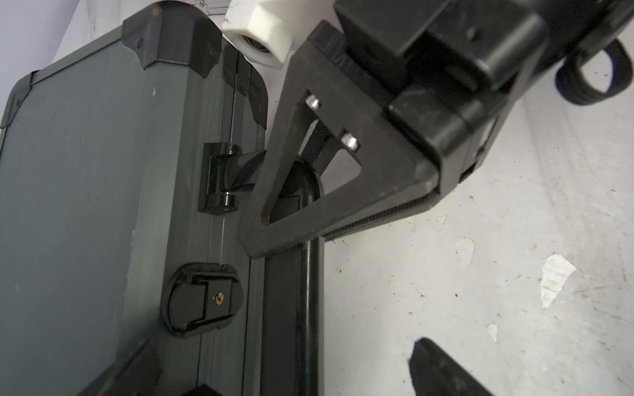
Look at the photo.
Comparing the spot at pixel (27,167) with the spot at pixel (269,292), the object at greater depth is the spot at pixel (27,167).
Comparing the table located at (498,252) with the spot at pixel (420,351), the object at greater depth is the table located at (498,252).
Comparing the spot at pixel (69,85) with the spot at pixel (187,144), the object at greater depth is the spot at pixel (69,85).
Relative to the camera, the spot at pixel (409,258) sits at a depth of 0.199 m.
